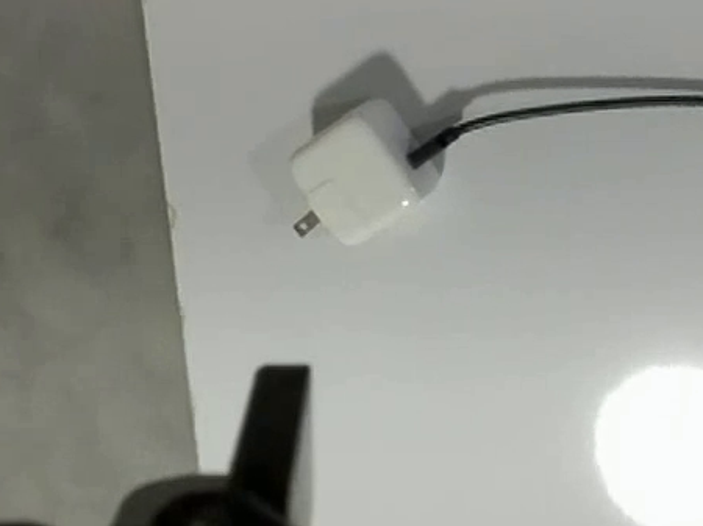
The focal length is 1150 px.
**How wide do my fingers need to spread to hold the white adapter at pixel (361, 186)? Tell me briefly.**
The real-world width of the white adapter at pixel (361, 186) is close to 0.046 m.

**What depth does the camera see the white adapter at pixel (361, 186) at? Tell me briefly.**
In camera coordinates, the white adapter at pixel (361, 186) has a depth of 0.456 m.

